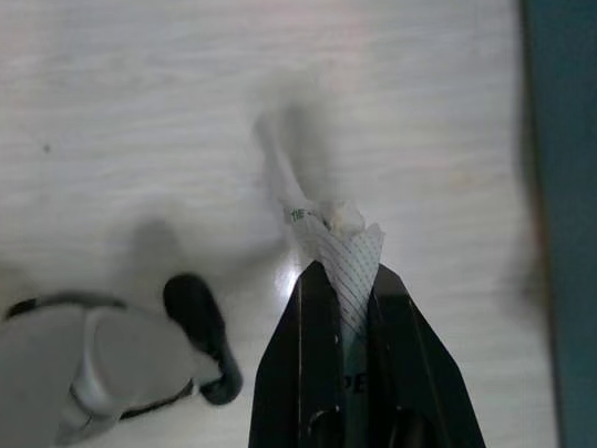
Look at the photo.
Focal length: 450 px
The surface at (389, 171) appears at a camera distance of 60.4 centimetres.
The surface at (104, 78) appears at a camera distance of 60.4 centimetres.
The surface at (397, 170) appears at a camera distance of 60.5 centimetres.
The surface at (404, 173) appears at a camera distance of 60.5 centimetres.
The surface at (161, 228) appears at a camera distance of 60.1 centimetres.
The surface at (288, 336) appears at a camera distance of 7.5 centimetres.
